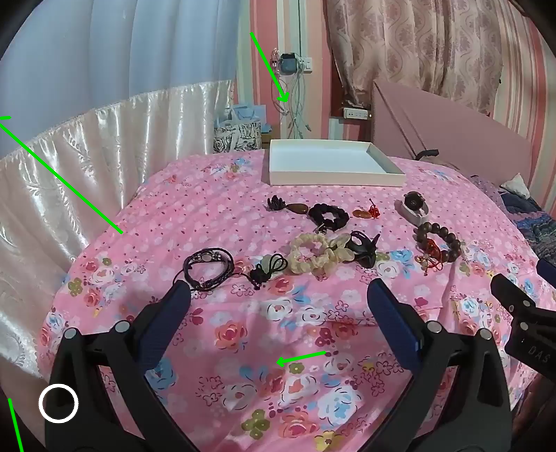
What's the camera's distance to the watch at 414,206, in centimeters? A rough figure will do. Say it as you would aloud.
thirty-eight centimetres
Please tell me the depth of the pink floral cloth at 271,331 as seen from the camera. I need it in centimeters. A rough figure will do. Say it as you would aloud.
twenty-one centimetres
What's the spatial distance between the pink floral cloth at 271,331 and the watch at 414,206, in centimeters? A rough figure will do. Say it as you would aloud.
thirty-seven centimetres
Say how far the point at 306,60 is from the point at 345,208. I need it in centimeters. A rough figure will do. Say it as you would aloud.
one hundred centimetres
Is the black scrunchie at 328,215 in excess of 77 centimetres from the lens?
no
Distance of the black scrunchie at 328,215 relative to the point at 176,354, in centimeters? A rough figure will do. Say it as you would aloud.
thirty-two centimetres
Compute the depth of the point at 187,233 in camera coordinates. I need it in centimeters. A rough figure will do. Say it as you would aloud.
thirty-three centimetres
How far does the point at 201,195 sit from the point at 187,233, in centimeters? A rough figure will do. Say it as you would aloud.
eleven centimetres
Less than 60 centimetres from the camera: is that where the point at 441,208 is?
yes
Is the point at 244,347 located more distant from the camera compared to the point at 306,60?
no
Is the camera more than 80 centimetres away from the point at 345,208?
no
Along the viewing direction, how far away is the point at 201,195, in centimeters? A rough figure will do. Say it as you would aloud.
forty-one centimetres
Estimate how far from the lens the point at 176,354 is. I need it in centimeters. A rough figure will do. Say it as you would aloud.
eighteen centimetres
